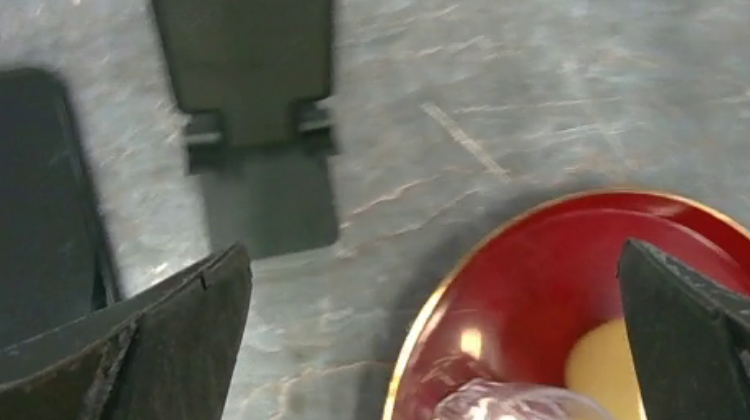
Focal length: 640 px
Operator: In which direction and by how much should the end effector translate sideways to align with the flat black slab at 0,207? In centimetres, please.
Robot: 21.5 cm to the left
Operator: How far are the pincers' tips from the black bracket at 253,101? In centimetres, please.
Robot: 15.6 cm
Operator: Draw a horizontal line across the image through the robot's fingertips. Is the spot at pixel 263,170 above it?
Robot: yes
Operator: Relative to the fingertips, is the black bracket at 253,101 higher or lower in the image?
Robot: higher
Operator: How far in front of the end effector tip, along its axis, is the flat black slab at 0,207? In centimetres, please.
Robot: 10.6 cm
